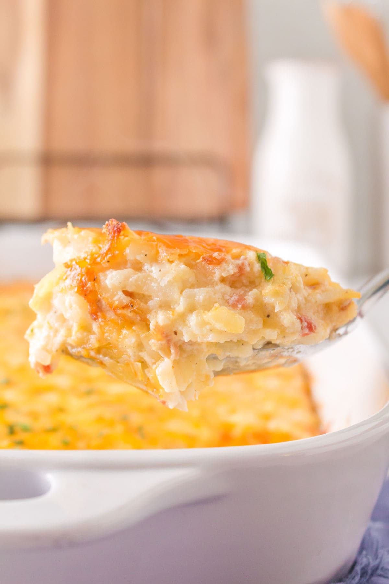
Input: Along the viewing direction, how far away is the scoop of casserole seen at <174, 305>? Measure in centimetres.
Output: It's roughly 27.1 cm from the lens.
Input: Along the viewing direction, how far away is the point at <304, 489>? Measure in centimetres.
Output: It's roughly 24.8 cm from the lens.
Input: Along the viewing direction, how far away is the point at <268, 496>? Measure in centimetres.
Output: It's roughly 24.5 cm from the lens.
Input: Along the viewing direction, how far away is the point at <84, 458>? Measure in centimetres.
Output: It's roughly 23.2 cm from the lens.
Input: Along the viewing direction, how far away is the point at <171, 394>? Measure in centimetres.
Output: It's roughly 27.0 cm from the lens.
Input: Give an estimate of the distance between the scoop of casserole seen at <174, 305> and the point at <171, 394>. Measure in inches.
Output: approx 1.0 in
